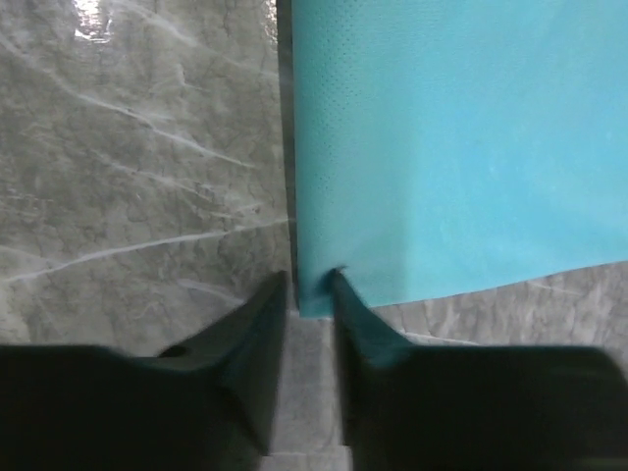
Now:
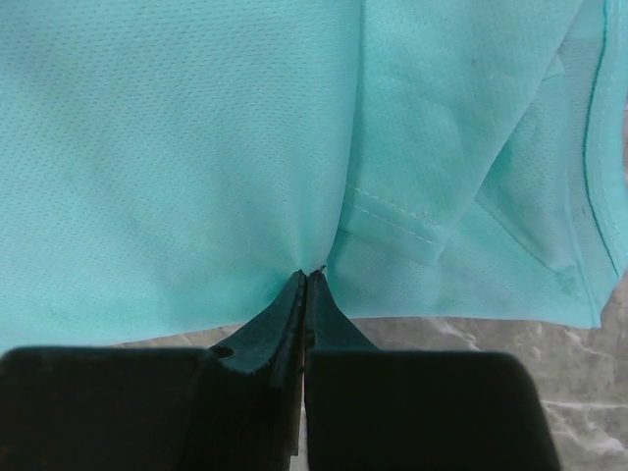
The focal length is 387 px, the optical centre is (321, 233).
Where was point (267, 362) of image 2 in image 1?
on the gripper
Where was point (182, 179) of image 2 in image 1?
out of view
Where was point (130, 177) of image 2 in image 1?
out of view
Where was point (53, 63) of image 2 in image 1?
out of view
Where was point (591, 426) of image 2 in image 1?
out of view
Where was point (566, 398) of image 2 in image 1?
out of view
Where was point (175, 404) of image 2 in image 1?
on the gripper
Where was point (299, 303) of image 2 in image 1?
on the gripper
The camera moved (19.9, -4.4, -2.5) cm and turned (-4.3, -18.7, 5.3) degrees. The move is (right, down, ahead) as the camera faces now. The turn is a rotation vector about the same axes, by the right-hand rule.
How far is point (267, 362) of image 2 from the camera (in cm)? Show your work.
Match in image 1: it moves with the camera, so can't triangulate
Depth by eye ≈ 6.6 cm
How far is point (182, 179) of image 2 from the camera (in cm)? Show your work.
Match in image 1: out of view, so can't triangulate
Depth by eye ≈ 11.6 cm
